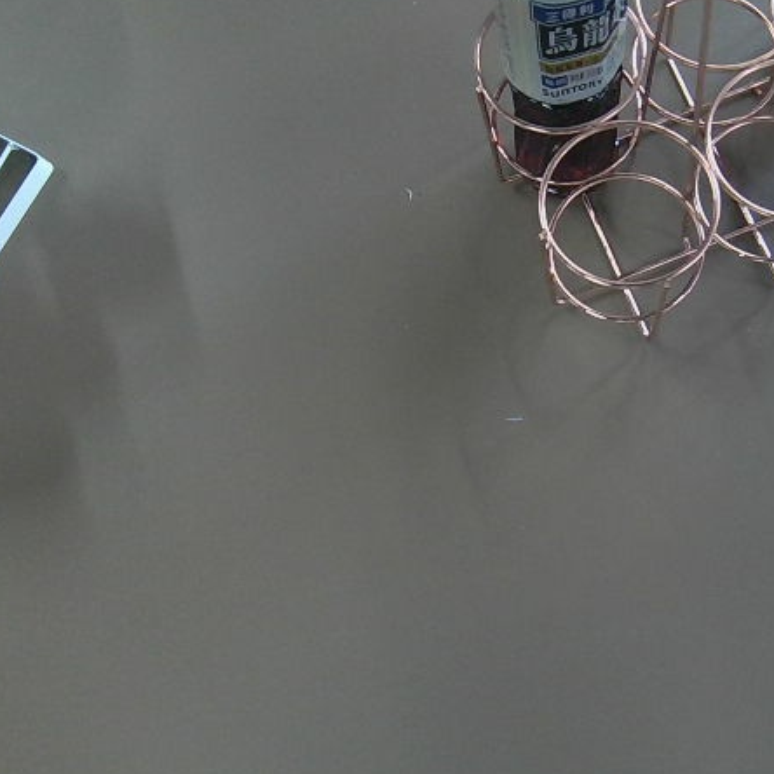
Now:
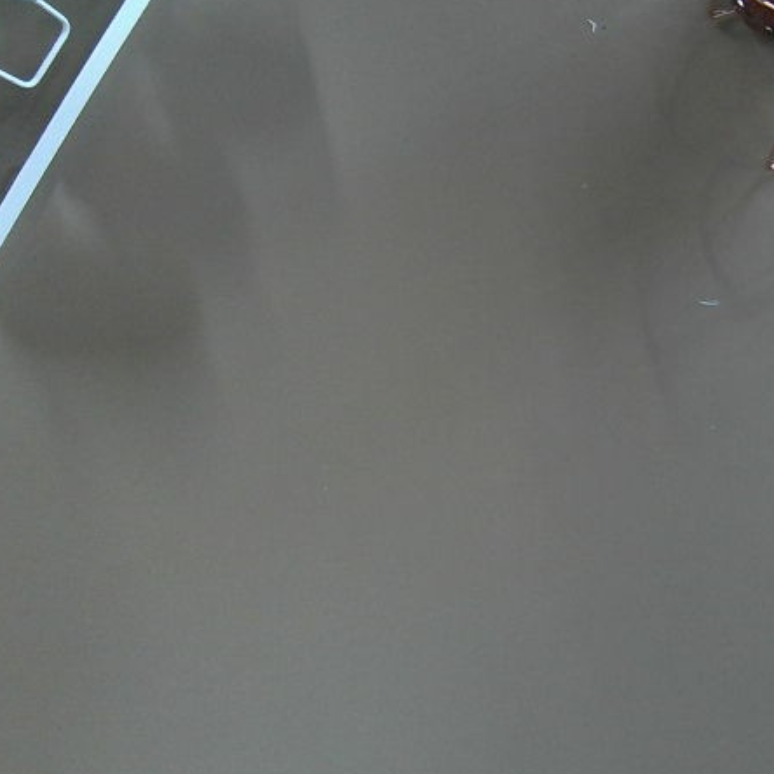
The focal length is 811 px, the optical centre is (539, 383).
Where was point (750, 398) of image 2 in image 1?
[554, 500]
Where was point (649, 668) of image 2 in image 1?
[477, 753]
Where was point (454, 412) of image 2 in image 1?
[298, 529]
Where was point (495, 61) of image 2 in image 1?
[329, 227]
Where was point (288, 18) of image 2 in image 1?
[155, 201]
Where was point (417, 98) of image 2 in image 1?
[263, 261]
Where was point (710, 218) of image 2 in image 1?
[513, 347]
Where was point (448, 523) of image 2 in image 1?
[295, 631]
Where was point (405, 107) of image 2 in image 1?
[253, 269]
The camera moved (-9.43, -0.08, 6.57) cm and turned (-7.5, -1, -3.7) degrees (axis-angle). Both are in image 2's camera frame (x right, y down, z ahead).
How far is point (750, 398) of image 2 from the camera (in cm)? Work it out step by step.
Same point in image 1: (554, 500)
Lens distortion: small
Corrected for the turn = (554, 500) rotated by (7.5, 1, 3.7) degrees = (564, 394)
Disparity in x = 564 - 750 = -186 px
Pixels from centre = 564 - 539 = 25 px
Depth = (focal length · move right - pixels from centre · move ahead) / disparity = (811 · (-9.43) - 25 · 6.57) / (-186) = (-7647.73 - 164.25) / (-186) = -7811.98 / (-186) = 42.0 cm
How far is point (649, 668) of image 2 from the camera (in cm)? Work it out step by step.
Same point in image 1: (477, 753)
Lens distortion: small
Corrected for the turn = (477, 753) rotated by (7.5, 1, 3.7) degrees = (475, 627)
Disparity in x = 475 - 649 = -174 px
Pixels from centre = 475 - 539 = -64 px
Depth = (focal length · move right - pixels from centre · move ahead) / disparity = (811 · (-9.43) - (-64) · 6.57) / (-174) = (-7647.73 - (-420.48)) / (-174) = -7227.25 / (-174) = 41.5 cm
